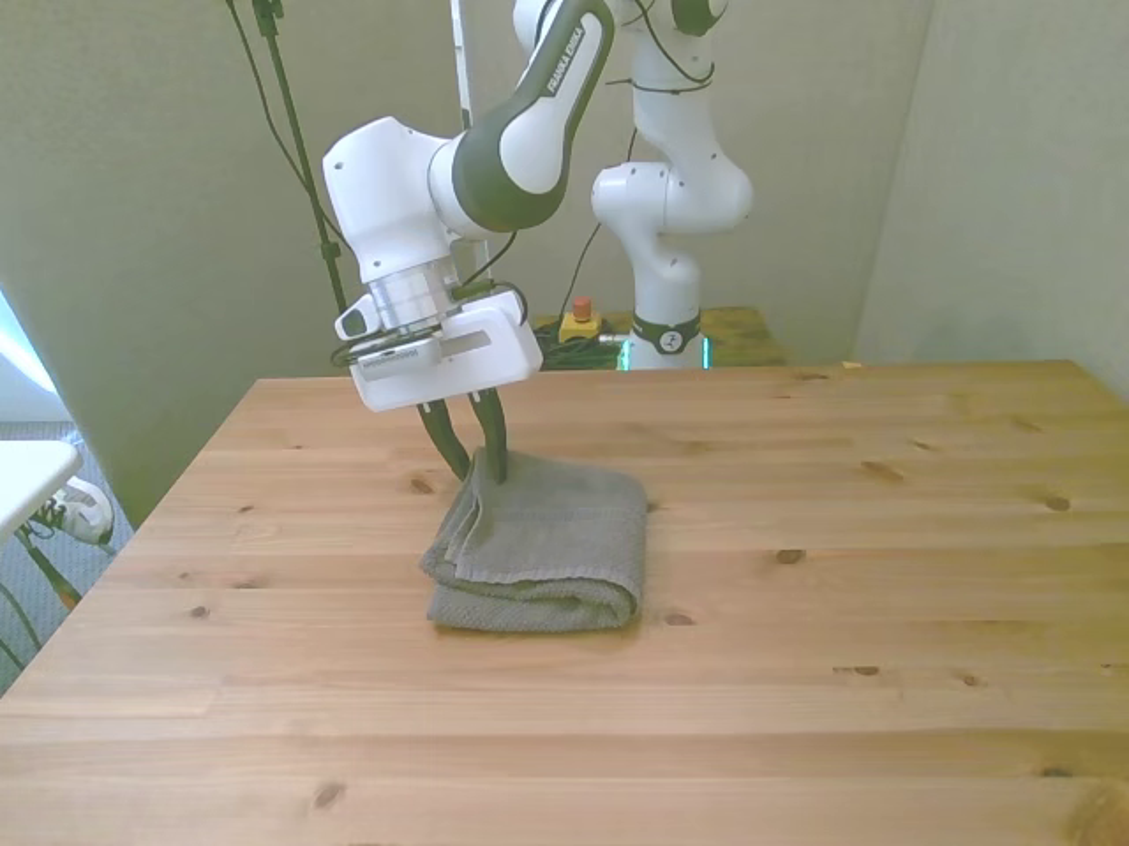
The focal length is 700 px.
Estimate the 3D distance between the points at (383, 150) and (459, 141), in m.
0.07
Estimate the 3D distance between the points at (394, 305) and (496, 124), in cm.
17.8
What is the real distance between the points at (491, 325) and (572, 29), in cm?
27.3
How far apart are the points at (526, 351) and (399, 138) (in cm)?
21.6
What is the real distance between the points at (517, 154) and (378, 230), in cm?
13.9
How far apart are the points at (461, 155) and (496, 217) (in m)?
0.06
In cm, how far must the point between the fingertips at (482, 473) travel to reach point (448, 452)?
4.1
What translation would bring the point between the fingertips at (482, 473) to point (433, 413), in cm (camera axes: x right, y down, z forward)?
-4.7, -6.1, -2.0
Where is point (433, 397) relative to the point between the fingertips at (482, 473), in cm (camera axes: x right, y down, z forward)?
-4.7, -7.7, -1.8
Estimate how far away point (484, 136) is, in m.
0.57
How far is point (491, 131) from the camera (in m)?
0.57
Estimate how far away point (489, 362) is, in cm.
63.9
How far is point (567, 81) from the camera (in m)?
0.61
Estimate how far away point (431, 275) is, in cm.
62.4
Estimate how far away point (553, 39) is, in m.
0.61
